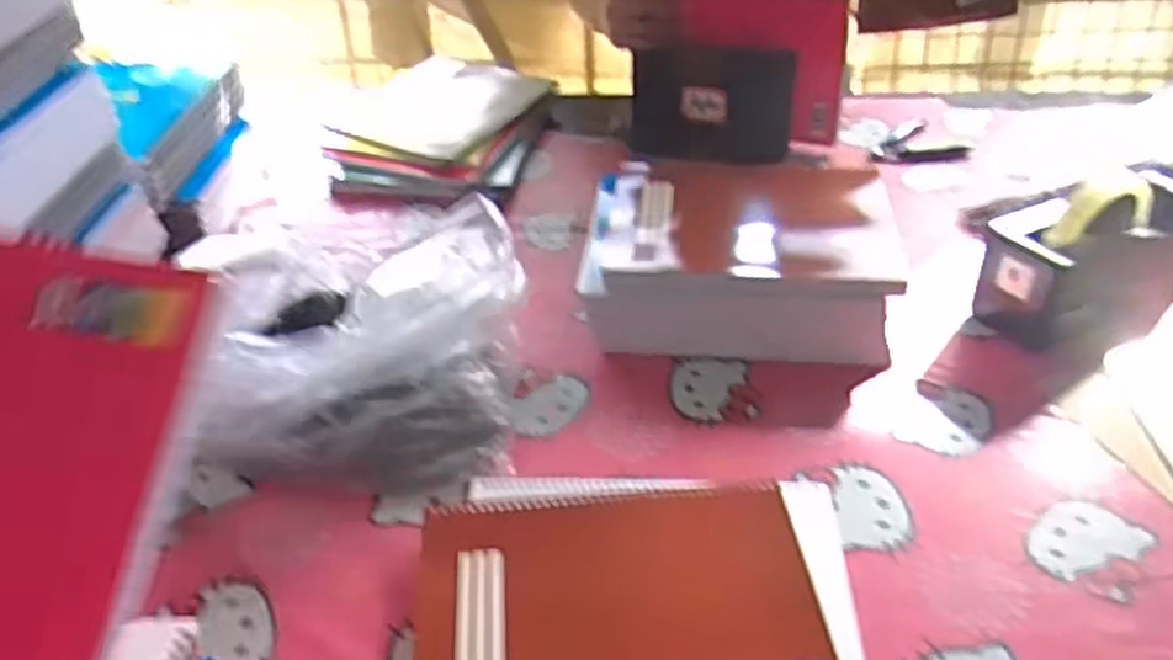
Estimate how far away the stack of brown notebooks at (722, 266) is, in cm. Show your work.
Opposite edges: (582, 251), (909, 272)
True span: about 30.6 cm
Span in pixels = sqrt((909 - 582)^2 + (272 - 251)^2) = 328 px
Focal length: about 900 px
Distance from the camera = focal length * true span / span in pixels = 900 * 30.6 / 328 = 84.0 cm
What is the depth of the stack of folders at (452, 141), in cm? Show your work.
Opposite edges: (323, 110), (547, 127)
True span: about 28.7 cm
Span in pixels = sqrt((547 - 323)^2 + (127 - 110)^2) = 225 px
Distance from the camera = focal length * true span / span in pixels = 900 * 28.7 / 225 = 114.8 cm
